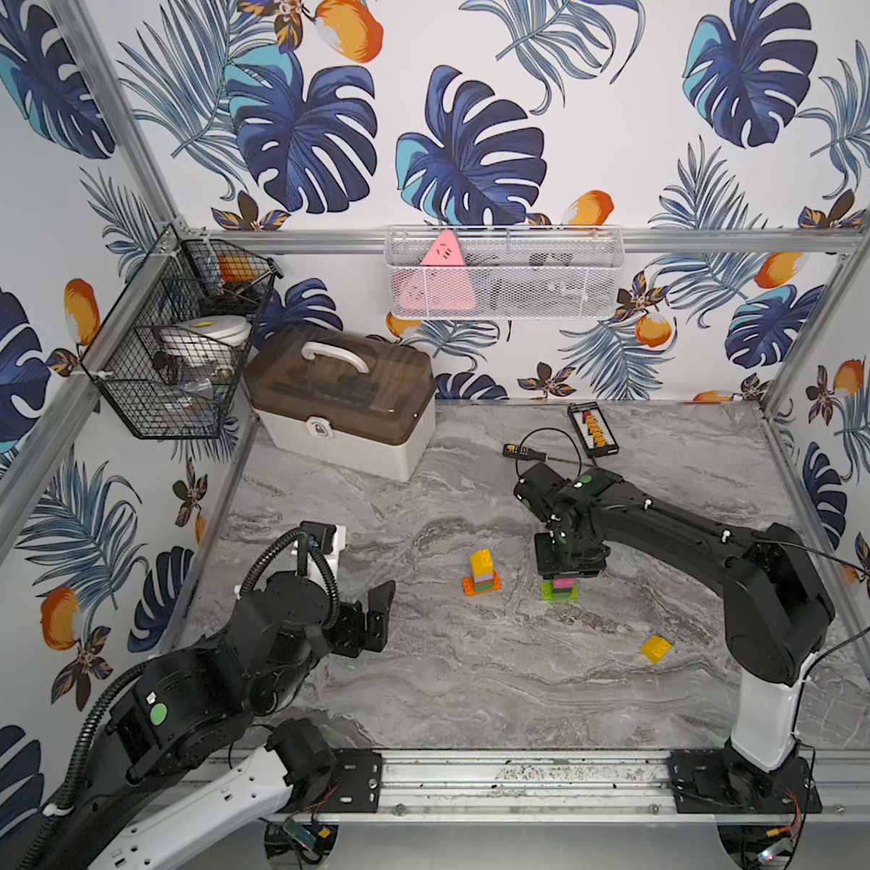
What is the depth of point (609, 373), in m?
1.204
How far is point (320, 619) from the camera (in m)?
0.460
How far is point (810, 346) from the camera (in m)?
1.102
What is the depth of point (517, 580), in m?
0.959
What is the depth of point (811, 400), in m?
1.126
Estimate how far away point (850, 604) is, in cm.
98.4
